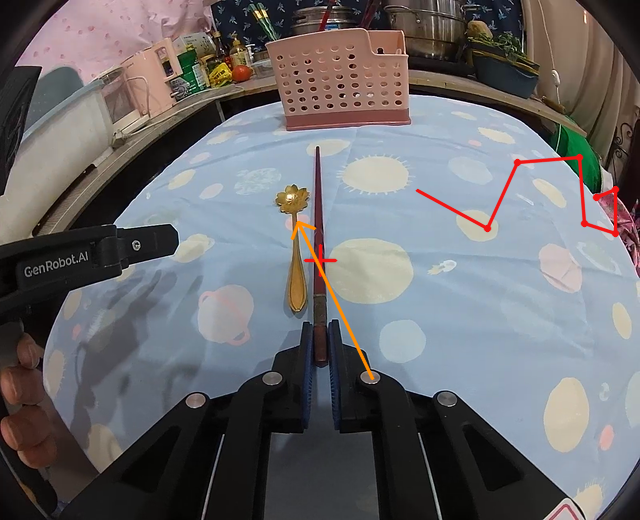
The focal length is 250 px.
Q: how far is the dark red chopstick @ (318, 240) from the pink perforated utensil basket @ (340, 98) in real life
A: It comes to 23.9 centimetres.
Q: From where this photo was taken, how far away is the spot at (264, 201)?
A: The spot at (264, 201) sits about 21.5 centimetres away.
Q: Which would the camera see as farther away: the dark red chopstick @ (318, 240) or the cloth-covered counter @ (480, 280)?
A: Looks like the dark red chopstick.
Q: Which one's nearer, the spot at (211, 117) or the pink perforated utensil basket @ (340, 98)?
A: Closer: the pink perforated utensil basket @ (340, 98)
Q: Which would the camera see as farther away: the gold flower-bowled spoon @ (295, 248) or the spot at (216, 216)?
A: The spot at (216, 216) is the farther one.
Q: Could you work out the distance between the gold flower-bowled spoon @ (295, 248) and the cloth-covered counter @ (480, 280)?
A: About 12.5 centimetres apart.
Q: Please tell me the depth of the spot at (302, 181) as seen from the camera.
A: That's 22.5 centimetres.
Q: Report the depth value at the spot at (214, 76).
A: It's 71.3 centimetres away.
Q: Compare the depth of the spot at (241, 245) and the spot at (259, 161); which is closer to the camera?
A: Closer: the spot at (241, 245)
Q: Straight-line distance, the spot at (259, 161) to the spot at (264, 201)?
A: Somewhere around 9.2 centimetres.
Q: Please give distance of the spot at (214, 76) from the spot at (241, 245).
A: It's about 101.1 centimetres.
